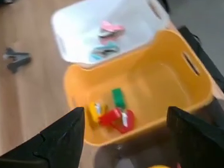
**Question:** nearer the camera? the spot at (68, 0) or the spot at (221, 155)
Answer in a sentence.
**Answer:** Of the spot at (221, 155) and the spot at (68, 0), the one nearer the lens is the spot at (221, 155).

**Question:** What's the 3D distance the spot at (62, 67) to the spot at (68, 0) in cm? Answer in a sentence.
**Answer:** Between the spot at (62, 67) and the spot at (68, 0), the distance is 21.5 cm.

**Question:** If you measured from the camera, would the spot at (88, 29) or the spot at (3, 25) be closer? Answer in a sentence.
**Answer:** The spot at (88, 29) and the spot at (3, 25) differ in depth, and the closer of them is the spot at (88, 29).

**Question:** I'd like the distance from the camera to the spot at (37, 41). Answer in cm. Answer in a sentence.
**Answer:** Along the camera's viewing axis, the spot at (37, 41) is 48.4 cm out.

